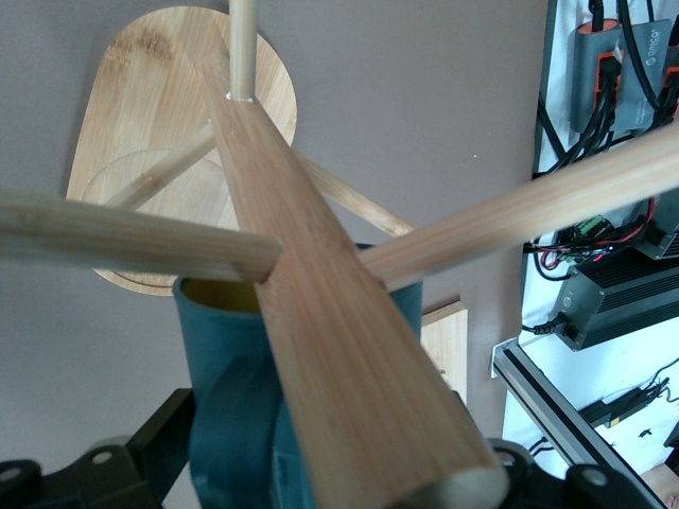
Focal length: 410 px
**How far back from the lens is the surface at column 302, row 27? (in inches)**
around 11 inches

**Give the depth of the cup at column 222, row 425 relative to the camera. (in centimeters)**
around 9 centimeters

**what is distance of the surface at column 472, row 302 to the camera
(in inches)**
around 20 inches

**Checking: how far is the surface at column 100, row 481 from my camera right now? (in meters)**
around 0.09 meters

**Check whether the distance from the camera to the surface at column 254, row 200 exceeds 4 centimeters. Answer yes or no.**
yes

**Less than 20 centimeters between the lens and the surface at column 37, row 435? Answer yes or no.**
no

